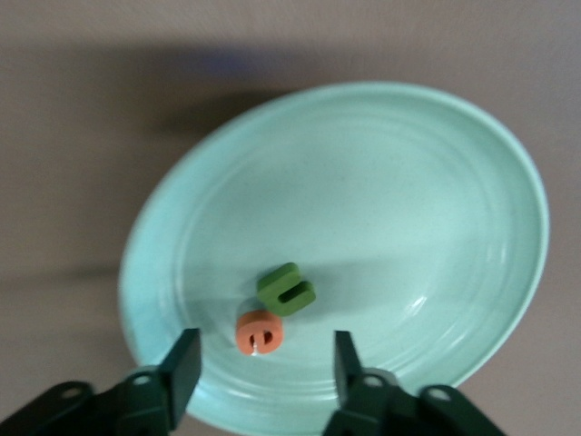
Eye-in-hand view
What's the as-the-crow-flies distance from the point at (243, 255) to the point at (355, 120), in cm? Around 7.7 centimeters.
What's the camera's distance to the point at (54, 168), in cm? 13.9 centimeters, roughly.
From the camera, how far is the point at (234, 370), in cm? I'd estimate 18.9 centimeters.
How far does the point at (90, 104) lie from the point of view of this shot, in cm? Around 13.1 centimeters.
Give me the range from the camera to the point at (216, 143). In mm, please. It's 122 millimeters away.
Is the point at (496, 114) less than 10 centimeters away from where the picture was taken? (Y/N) N
